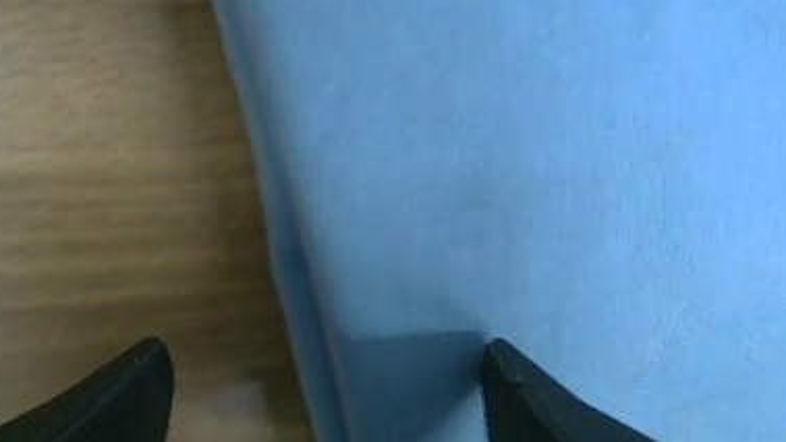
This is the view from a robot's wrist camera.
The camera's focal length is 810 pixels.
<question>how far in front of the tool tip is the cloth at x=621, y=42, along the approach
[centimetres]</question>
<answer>About 4.5 centimetres</answer>
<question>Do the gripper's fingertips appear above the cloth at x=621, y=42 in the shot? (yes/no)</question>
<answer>No</answer>
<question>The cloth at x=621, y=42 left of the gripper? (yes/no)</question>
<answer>No</answer>
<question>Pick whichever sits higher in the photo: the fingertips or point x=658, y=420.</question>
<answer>The fingertips</answer>
